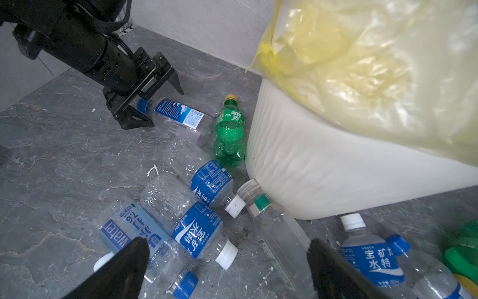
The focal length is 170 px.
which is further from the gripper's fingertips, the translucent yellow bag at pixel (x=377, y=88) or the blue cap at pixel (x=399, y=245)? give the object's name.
The blue cap
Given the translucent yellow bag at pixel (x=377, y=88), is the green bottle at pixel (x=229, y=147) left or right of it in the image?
Left
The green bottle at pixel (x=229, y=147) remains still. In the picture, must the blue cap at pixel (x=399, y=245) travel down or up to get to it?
Up
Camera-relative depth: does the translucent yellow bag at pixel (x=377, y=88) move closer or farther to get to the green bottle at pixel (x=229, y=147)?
Farther
